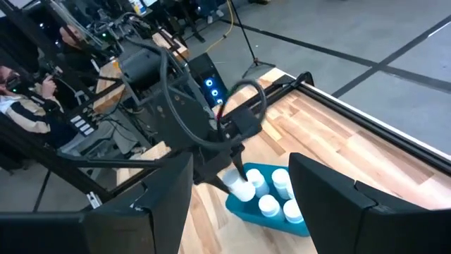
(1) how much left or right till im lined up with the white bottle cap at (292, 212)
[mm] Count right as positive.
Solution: +116
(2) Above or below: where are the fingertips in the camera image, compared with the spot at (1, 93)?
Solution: below
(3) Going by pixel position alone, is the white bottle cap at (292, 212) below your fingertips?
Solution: yes
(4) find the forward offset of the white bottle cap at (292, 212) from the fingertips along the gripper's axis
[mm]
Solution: 250
